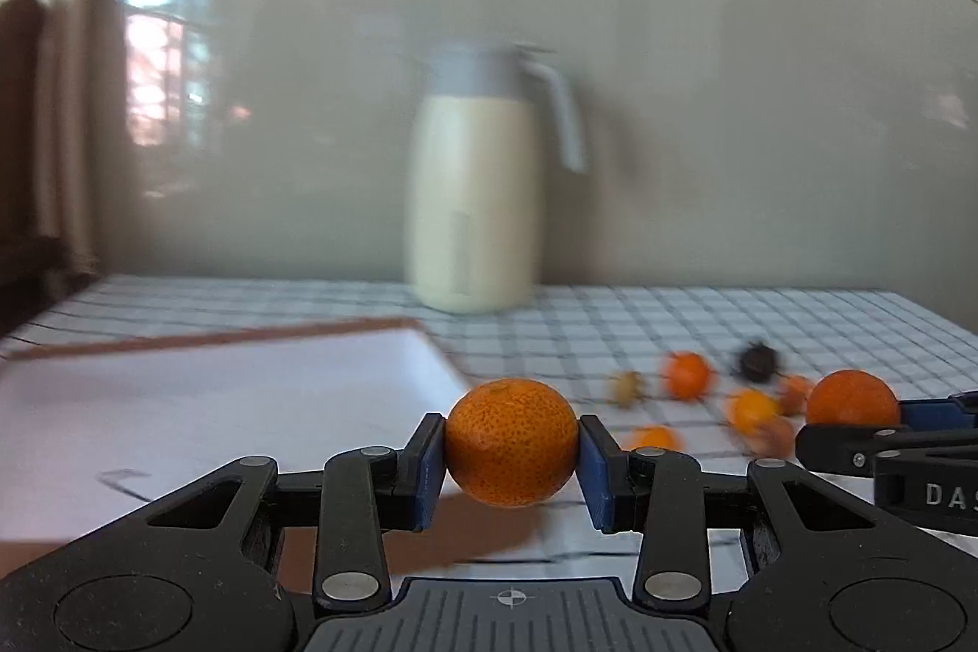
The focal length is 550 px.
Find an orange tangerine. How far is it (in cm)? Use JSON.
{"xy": [510, 441], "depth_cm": 13.3}
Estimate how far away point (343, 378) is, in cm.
40.2
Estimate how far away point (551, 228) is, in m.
0.691
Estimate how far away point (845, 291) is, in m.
0.726
